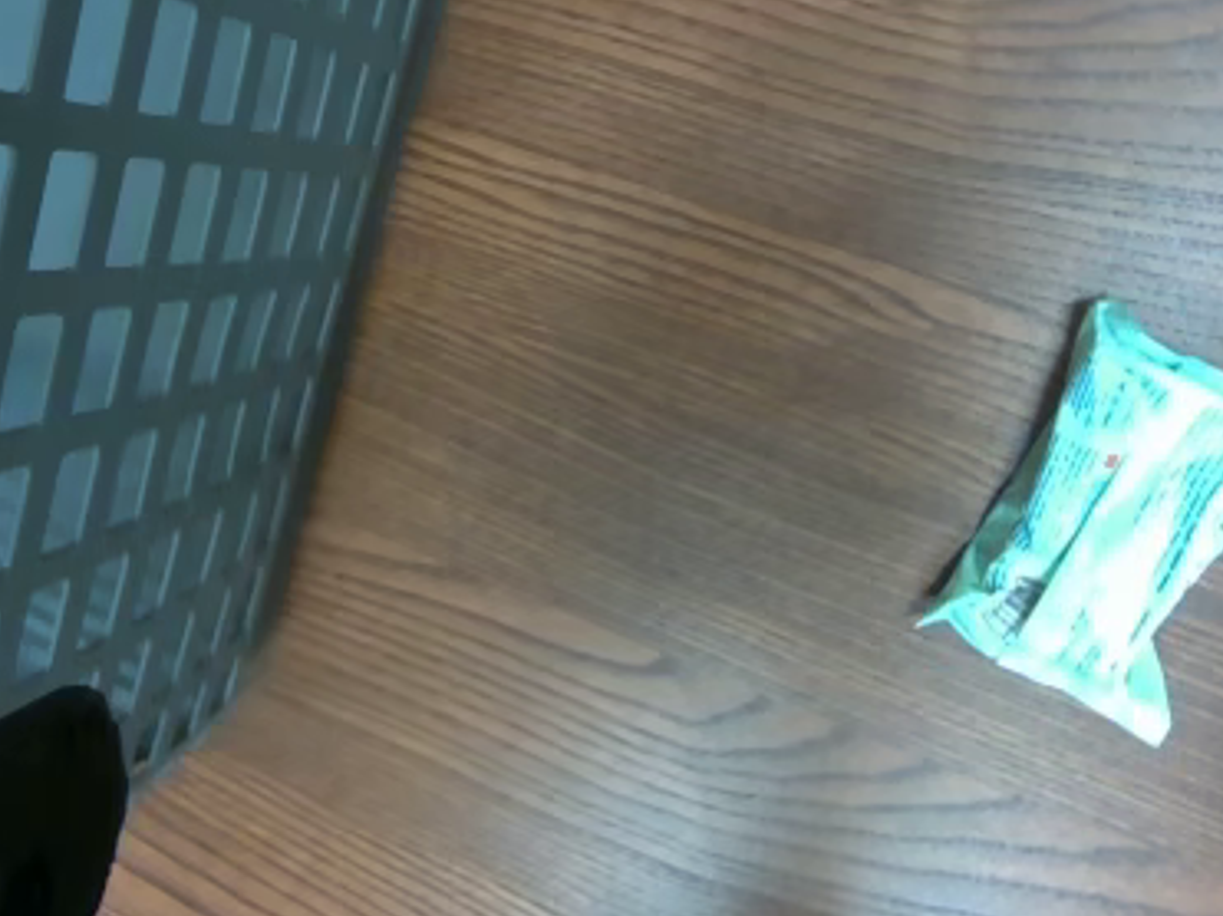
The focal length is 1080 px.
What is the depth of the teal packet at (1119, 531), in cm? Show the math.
Physical size ≈ 11.5 cm
Edge pixels: (1042, 680), (1205, 367)
Size in the image = sqrt((1205 - 1042)^2 + (680 - 367)^2) = 353 px
Distance from the camera = focal length * physical size / size in the image = 1080 * 11.5 / 353 = 35.2 cm
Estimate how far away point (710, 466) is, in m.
0.392
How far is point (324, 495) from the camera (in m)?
0.432
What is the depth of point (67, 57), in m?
0.210
